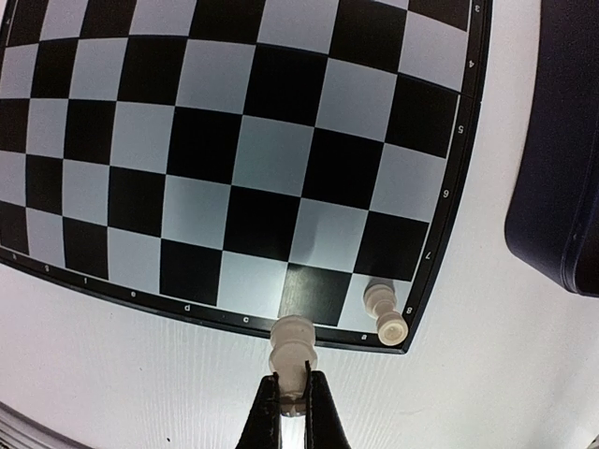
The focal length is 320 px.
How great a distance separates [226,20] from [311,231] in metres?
0.10

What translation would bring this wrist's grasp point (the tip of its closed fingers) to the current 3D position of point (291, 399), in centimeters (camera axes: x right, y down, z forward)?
(0.0, 0.0, -0.8)

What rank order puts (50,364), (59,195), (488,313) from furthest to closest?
1. (50,364)
2. (488,313)
3. (59,195)

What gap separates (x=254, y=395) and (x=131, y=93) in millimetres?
194

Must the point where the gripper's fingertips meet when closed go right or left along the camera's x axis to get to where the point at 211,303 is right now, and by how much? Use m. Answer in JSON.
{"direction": "left", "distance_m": 0.040}

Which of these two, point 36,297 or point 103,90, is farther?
point 36,297

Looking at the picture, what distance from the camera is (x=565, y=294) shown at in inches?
6.86

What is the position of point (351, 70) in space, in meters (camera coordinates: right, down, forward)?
(0.025, -0.067, 0.127)

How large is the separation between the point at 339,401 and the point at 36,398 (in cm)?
28.8

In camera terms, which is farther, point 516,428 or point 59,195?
point 516,428

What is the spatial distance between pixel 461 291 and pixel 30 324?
310 mm

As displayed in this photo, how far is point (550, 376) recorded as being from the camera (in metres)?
0.20

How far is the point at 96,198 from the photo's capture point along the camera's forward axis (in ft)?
0.47

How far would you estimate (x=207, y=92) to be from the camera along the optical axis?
13.0 centimetres

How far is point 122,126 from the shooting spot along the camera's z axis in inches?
5.25

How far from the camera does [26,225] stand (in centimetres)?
14.8

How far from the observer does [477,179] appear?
154mm

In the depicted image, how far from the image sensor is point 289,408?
0.09 metres

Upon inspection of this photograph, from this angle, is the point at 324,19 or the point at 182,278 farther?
the point at 182,278

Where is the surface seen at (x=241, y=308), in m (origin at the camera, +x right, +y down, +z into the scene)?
(-0.026, 0.042, 0.158)

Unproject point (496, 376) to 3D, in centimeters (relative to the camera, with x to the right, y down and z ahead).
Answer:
(15.6, 11.6, 19.3)

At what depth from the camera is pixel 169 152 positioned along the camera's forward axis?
13.7 centimetres

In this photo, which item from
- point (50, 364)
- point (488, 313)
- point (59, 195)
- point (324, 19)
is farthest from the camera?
point (50, 364)

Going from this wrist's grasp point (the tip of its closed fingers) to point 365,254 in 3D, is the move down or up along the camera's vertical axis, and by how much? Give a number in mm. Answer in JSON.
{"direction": "up", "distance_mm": 38}

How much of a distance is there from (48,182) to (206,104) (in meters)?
0.10

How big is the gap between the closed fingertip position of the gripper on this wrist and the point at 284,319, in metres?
0.03

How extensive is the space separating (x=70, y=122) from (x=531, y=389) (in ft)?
1.25
